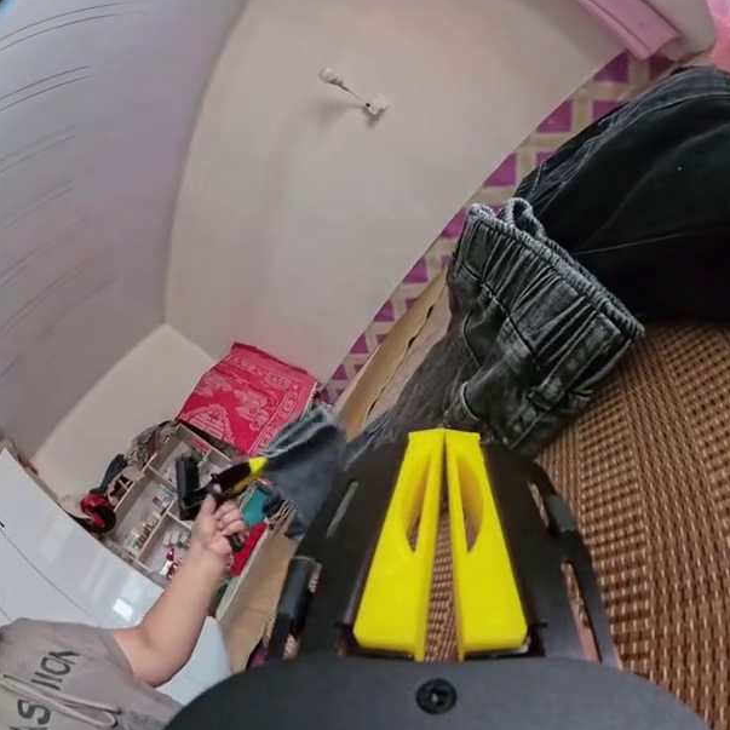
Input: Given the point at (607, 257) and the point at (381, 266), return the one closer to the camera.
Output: the point at (607, 257)
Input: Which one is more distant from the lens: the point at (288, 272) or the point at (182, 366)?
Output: the point at (182, 366)
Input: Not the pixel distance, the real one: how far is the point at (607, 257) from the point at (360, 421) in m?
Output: about 0.77 metres
